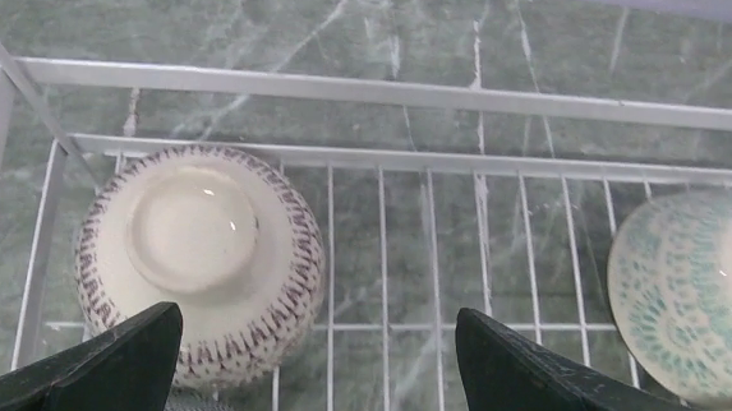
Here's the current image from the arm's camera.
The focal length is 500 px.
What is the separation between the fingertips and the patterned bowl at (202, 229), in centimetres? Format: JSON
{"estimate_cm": 6.2}
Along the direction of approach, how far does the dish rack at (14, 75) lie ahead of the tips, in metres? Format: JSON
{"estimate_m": 0.086}
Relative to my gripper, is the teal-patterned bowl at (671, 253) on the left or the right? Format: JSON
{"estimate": "right"}
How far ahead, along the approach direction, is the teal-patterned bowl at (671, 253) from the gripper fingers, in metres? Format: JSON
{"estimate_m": 0.073}
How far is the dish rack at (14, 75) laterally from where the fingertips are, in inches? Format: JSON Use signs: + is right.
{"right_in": -4.6}
